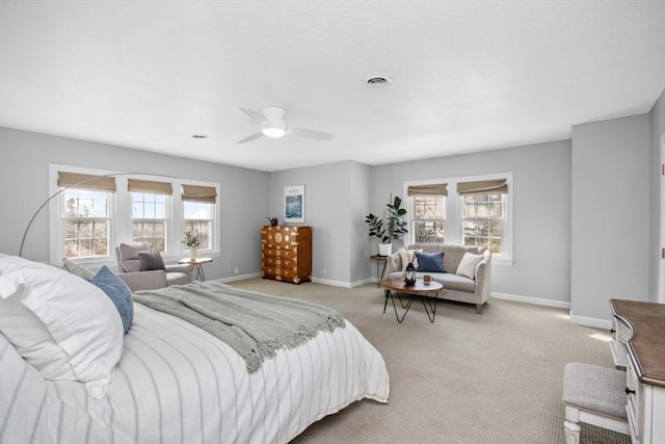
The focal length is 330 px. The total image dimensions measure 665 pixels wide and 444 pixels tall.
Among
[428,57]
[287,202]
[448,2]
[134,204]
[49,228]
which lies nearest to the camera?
[448,2]

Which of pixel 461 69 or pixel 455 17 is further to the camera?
pixel 461 69

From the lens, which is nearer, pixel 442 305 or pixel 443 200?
pixel 442 305

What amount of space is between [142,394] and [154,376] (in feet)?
0.27

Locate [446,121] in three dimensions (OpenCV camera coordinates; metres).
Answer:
(1.34, -1.19, 3.87)

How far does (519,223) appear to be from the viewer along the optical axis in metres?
5.20

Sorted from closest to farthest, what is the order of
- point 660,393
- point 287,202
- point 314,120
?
point 660,393 → point 314,120 → point 287,202

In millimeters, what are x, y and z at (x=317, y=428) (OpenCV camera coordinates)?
(-92, 1267, 2018)

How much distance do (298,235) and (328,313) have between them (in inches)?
173

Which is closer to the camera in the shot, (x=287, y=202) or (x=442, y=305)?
(x=442, y=305)

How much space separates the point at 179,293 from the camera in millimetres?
2654

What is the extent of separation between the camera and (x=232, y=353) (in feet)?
5.26

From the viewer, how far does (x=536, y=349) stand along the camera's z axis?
3.28 metres

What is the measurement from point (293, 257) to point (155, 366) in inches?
202

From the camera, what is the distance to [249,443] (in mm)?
1517

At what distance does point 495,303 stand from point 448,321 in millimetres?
1395

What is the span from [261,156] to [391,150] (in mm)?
2286

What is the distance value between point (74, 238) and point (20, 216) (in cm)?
69

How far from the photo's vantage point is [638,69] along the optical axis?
2588 millimetres

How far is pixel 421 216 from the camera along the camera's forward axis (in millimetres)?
6324

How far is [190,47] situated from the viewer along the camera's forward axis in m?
2.25

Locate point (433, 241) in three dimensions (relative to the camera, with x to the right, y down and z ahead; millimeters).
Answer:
(1902, 371, 6180)

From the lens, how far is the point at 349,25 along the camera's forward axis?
1998mm
